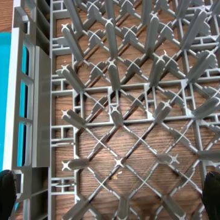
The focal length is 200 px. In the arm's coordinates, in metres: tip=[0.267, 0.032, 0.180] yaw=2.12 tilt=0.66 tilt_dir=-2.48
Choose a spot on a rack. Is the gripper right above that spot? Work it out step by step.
Rack: pixel (159, 92)
Going straight down, the gripper lands at: (120, 164)
Gap right in the picture ~ 0.057 m
Gap up in the picture ~ 0.103 m
Picture right, in the arm's axes = (cos(yaw), sin(yaw)) = (cos(2.12), sin(2.12)) = (-0.522, 0.853)
Picture up, in the arm's axes = (-sin(yaw), cos(yaw)) = (-0.853, -0.522)
Move = gap right * picture right + gap up * picture up = 0.057 * (-0.522, 0.853) + 0.103 * (-0.853, -0.522) = (-0.118, -0.005) m
Goal = tip + move = (0.267, 0.032) + (-0.118, -0.005) = (0.149, 0.027) m
Distance to move = sqrt((-0.118)**2 + (-0.005)**2) = 0.118 m
Lined up (within 0.02 m)? 0.118 >= 0.02, so no
